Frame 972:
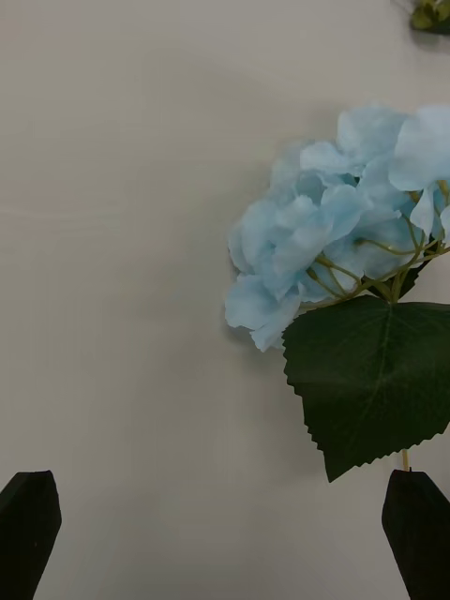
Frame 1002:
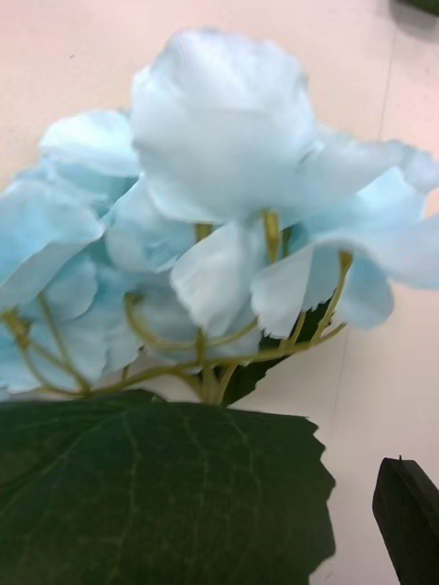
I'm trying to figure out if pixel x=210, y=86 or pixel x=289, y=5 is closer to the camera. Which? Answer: pixel x=210, y=86
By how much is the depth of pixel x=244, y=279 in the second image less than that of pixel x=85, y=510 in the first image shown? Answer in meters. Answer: 0.098
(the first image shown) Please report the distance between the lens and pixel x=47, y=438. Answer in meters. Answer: 0.178
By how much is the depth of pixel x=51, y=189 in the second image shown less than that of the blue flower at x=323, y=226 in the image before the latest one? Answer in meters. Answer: 0.086
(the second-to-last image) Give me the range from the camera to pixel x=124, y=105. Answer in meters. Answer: 0.205
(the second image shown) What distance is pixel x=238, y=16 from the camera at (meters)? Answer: 0.165
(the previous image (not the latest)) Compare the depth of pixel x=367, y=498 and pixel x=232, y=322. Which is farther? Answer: pixel x=367, y=498
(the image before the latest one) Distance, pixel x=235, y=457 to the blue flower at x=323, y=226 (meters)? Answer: 0.136
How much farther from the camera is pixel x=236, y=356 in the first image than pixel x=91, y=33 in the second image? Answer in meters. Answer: 0.068
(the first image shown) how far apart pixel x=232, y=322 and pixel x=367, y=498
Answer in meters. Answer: 0.152
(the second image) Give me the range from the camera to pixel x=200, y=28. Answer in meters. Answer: 0.159
